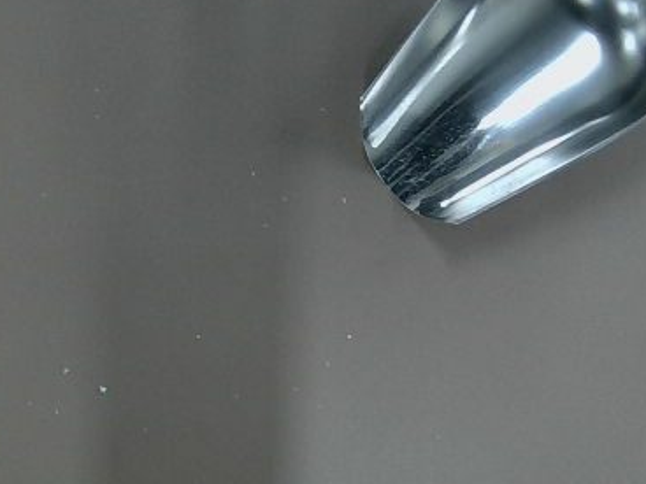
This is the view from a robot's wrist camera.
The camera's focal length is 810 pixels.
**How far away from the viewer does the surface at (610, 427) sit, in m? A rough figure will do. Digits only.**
0.36

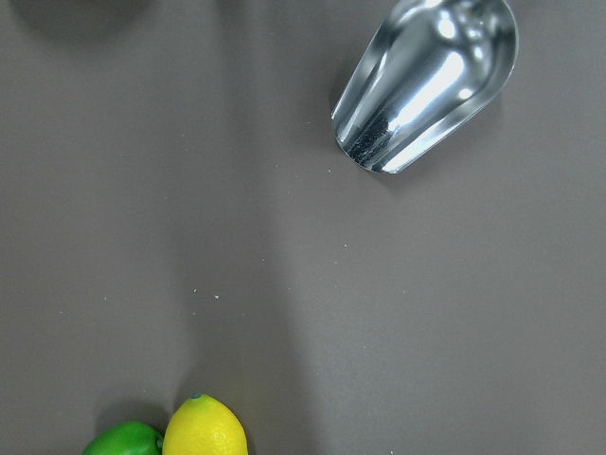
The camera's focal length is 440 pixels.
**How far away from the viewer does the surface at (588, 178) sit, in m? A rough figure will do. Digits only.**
0.35

